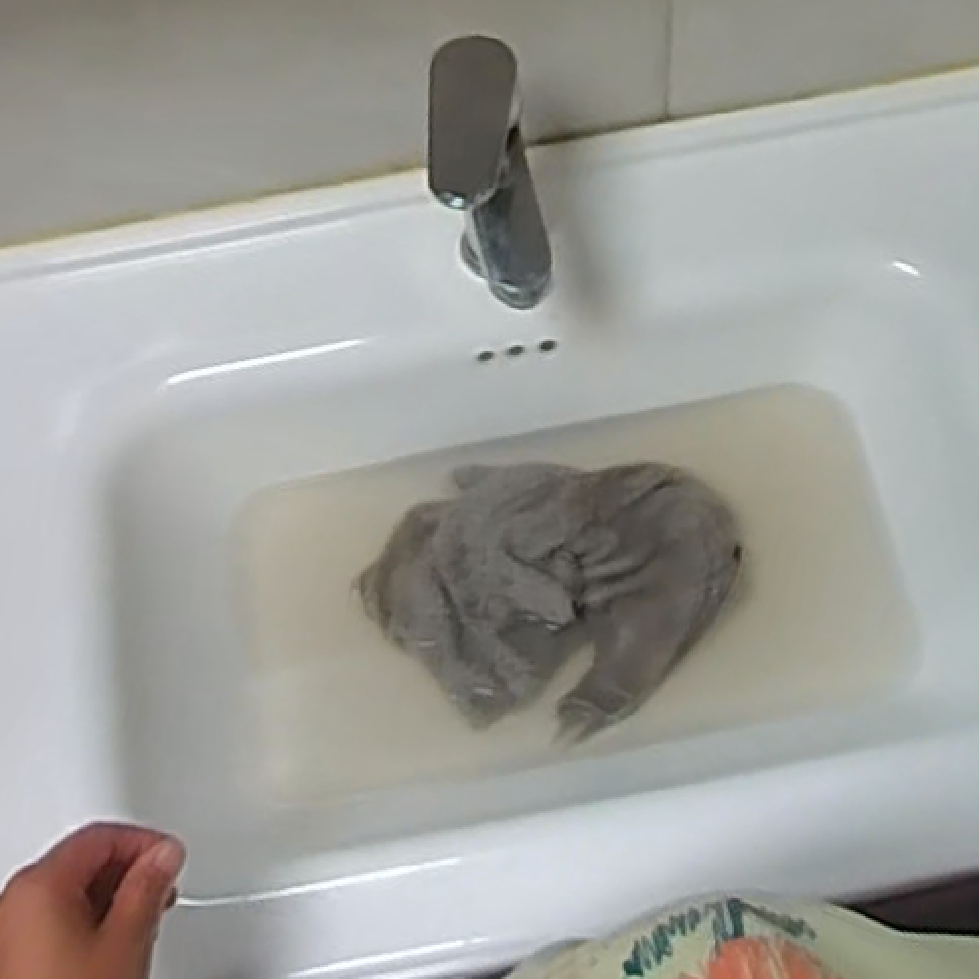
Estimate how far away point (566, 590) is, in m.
0.721
